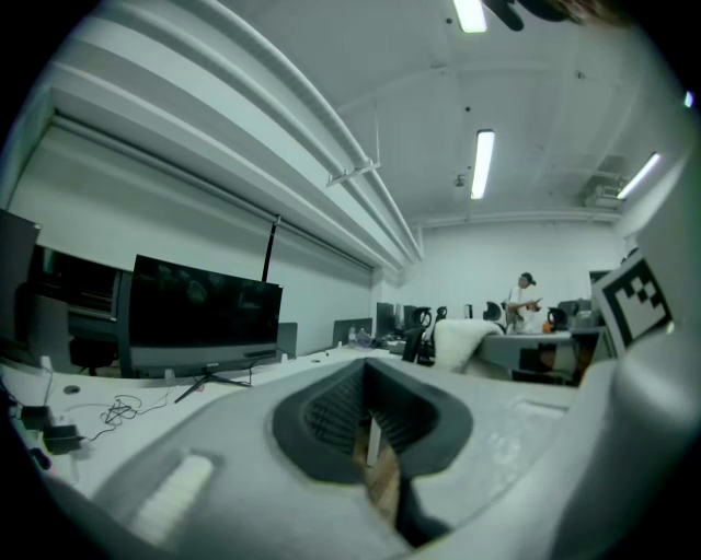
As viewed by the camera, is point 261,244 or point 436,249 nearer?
point 261,244

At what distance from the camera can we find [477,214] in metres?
2.015

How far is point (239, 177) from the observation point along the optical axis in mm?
651

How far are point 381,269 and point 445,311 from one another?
3.437ft

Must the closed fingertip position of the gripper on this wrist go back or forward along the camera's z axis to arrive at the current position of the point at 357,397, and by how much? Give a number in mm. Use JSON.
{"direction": "back", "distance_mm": 20}

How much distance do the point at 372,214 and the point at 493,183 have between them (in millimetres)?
2064

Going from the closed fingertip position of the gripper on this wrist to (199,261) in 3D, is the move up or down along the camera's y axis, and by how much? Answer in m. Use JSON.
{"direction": "up", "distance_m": 0.130}

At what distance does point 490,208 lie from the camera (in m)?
2.123

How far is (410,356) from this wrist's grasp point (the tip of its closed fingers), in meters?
0.896

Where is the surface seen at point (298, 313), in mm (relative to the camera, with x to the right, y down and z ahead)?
(-395, 270, 1183)

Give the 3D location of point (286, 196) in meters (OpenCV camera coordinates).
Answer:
(-0.392, -0.492, 0.899)

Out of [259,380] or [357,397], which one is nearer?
[357,397]

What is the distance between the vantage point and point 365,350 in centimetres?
119.2

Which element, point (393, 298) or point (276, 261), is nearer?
point (276, 261)

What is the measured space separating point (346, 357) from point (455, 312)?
2.013 meters

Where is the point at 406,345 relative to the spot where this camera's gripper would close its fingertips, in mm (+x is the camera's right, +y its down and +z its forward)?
(311, 337, 769)

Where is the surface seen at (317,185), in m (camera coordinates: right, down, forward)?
(-0.227, -0.612, 0.996)

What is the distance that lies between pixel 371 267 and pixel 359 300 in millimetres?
512

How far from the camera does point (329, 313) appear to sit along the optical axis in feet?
4.818

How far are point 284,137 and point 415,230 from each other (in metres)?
2.438

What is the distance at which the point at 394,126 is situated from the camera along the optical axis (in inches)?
49.81

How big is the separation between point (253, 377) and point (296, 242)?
928 mm

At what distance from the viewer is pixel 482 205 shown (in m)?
2.189

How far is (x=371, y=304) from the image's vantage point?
2115mm

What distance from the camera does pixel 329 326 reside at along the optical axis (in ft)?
4.790

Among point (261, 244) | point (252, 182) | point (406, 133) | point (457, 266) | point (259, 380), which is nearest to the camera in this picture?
point (259, 380)

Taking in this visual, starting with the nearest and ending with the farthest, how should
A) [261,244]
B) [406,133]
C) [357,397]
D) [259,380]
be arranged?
[357,397], [259,380], [261,244], [406,133]
